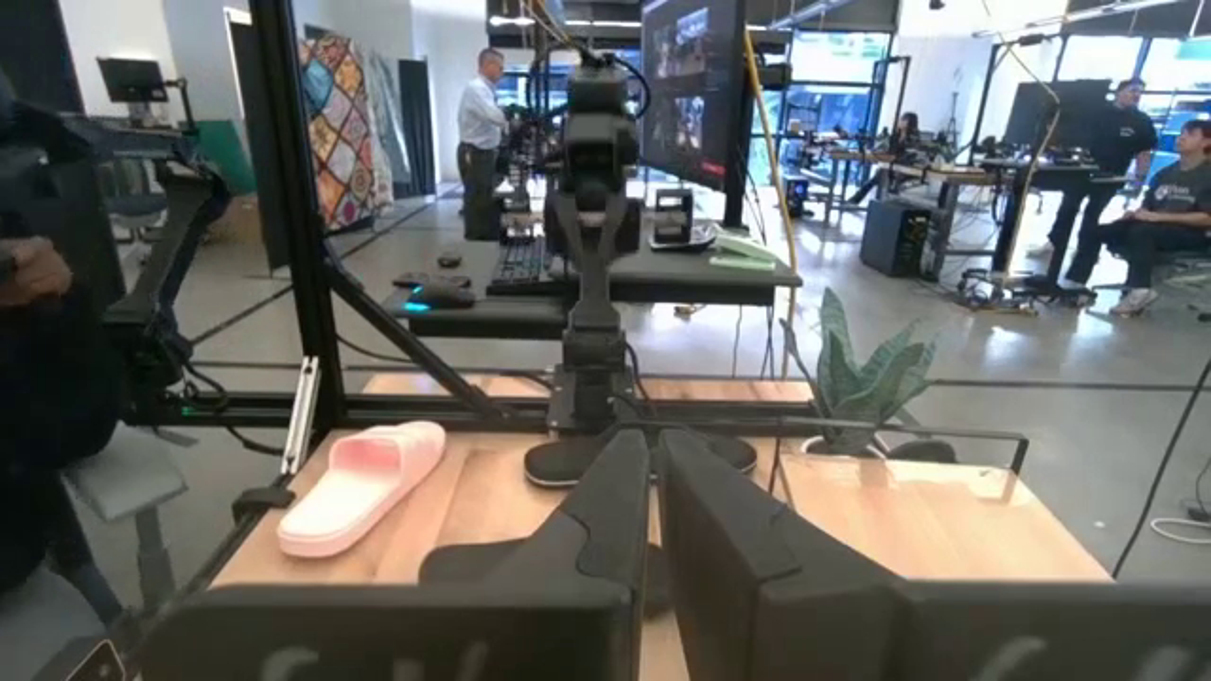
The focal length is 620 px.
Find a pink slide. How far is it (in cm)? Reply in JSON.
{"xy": [381, 460], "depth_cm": 69.5}
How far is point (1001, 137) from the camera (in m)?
4.343
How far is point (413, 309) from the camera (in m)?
1.094
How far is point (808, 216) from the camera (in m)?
6.056
